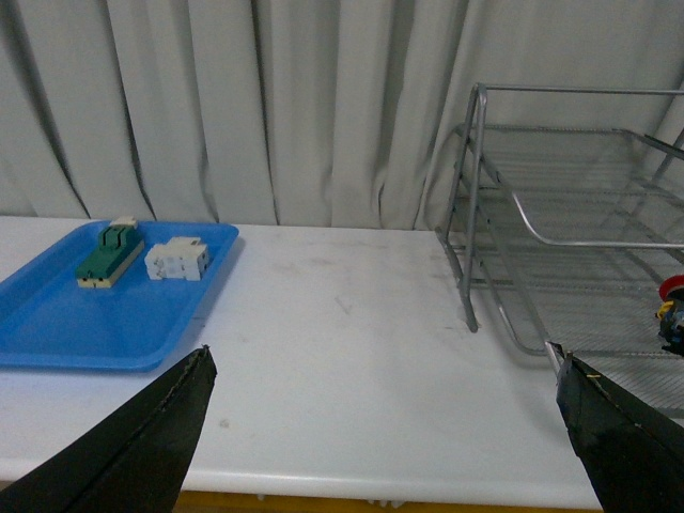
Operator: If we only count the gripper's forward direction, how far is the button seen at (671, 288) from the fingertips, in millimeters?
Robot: Looks like 255 mm.
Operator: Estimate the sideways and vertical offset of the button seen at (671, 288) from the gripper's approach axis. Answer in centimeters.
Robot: Move 30.3 cm right and 15.1 cm down.
